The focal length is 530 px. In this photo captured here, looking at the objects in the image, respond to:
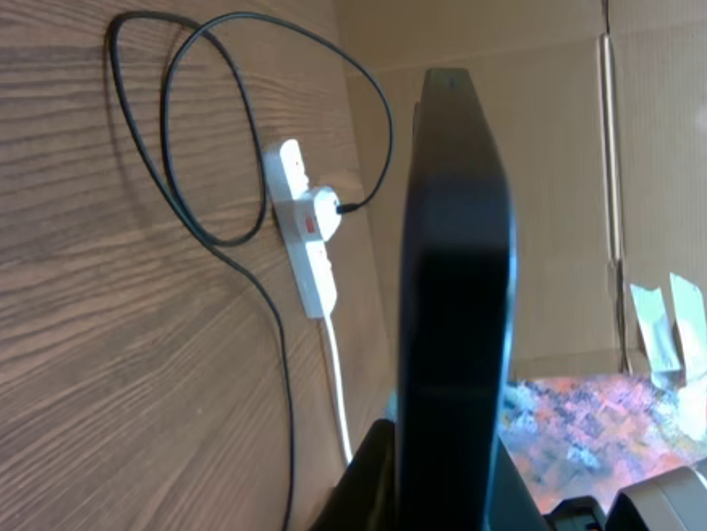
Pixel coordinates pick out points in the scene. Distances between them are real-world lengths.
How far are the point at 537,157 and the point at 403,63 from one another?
28.1cm

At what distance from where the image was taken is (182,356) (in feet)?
1.289

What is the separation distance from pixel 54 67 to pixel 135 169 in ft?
0.250

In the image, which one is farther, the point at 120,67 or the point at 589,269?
the point at 589,269

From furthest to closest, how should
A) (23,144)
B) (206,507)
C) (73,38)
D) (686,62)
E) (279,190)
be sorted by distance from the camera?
(686,62), (279,190), (206,507), (73,38), (23,144)

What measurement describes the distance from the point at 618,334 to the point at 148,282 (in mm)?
836

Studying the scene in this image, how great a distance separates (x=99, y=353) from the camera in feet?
1.044

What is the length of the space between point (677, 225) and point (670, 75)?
0.818ft

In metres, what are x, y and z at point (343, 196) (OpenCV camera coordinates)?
(-0.013, -0.108, 0.834)

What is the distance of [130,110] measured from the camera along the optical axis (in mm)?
361

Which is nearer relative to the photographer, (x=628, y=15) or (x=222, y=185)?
(x=222, y=185)

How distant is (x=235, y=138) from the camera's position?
506 millimetres

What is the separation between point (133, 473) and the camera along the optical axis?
0.335 meters

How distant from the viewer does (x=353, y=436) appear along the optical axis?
0.751 metres

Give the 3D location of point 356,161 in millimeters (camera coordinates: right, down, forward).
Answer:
(8, -186, 940)

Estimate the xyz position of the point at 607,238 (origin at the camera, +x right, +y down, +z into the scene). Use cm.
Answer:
(44.5, -4.7, 87.7)

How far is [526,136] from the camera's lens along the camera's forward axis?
2.851ft

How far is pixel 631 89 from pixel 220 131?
68.1 cm

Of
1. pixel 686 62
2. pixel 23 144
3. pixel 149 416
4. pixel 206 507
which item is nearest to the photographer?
pixel 23 144

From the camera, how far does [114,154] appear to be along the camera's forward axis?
0.346m

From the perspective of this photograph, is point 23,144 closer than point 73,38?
Yes

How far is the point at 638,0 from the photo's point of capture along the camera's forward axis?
2.550 feet

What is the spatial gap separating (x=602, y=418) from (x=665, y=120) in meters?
0.563
